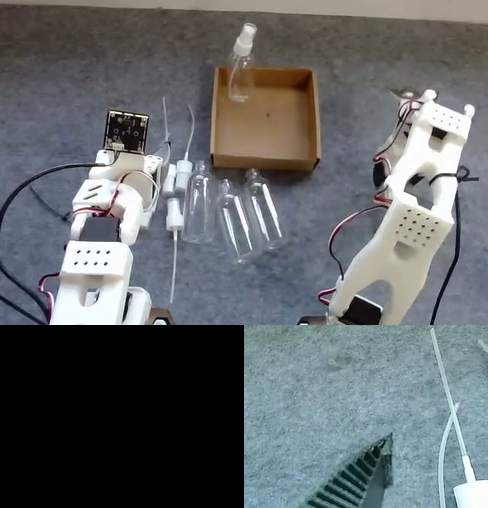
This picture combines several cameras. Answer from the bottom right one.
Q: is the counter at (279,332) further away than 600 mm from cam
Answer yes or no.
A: No
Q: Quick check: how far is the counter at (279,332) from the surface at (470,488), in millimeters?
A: 215
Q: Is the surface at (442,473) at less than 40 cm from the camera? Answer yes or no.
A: Yes
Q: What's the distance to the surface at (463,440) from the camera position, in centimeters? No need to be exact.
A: 21
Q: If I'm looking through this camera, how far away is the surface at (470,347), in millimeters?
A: 240
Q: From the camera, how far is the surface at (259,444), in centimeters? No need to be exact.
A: 25
